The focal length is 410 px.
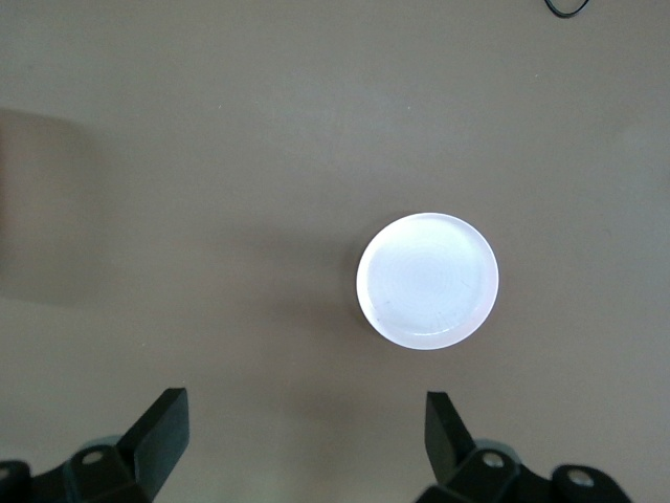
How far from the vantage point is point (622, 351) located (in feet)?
1.823

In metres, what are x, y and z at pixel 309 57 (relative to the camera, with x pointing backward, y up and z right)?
(-0.505, 0.245, -0.036)

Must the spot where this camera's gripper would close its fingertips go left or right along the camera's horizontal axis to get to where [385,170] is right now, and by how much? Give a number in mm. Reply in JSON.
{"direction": "right", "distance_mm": 73}

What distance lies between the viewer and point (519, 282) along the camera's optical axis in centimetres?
54.4

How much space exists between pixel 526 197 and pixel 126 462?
530 mm

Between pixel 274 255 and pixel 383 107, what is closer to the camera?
pixel 383 107

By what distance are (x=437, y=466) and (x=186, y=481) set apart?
0.619m

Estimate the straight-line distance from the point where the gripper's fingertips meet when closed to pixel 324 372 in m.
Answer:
0.429

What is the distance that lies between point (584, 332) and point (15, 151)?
0.811 m

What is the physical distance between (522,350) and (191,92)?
1.848 feet

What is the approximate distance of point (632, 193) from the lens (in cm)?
51.8

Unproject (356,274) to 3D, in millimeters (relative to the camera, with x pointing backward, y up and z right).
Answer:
(-541, -28, 25)

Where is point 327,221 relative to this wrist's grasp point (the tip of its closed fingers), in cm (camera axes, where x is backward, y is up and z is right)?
(-37.6, 10.2, -0.3)

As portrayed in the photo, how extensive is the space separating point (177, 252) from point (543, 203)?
494 mm

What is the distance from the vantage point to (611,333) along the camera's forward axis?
0.552 metres

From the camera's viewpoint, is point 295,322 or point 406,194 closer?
point 406,194

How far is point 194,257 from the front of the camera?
0.555m

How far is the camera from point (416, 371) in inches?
22.53

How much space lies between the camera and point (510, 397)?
57.4cm

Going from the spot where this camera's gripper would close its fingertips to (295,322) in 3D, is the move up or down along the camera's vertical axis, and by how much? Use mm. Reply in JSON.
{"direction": "down", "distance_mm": 36}

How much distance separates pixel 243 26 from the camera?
50.2 centimetres

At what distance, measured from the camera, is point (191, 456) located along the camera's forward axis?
1.997 feet

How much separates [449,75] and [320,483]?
60.2cm

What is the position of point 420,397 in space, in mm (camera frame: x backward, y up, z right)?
(-579, -207, 118)

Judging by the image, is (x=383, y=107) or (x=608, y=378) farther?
(x=608, y=378)
